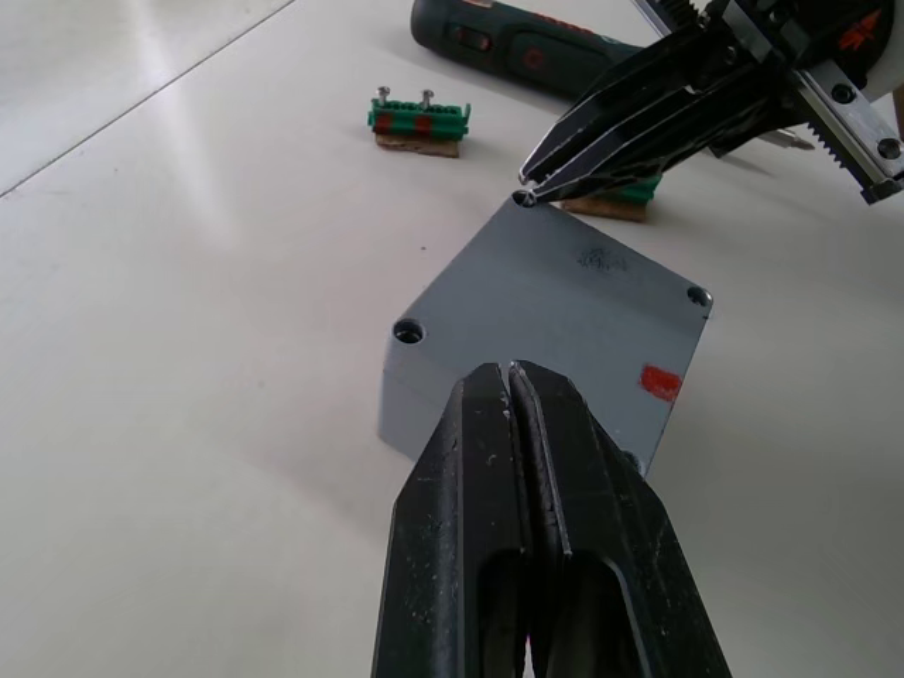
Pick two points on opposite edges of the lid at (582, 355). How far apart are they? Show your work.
True span ≈ 7.3 cm
Endpoints: (425, 292), (676, 393)
Span in pixels = √((676 - 425)² + (393 - 292)²) = 271 px
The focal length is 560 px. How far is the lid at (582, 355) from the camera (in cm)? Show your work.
Depth = focal length × true span / span in pixels = 560 × 7.3 / 271 = 15.1 cm
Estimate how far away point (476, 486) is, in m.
0.063
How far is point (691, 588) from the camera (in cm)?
5.8
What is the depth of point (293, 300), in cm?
21.3
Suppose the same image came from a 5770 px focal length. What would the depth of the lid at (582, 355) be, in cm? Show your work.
Depth = focal length × true span / span in pixels = 5770 × 7.3 / 271 = 155.4 cm
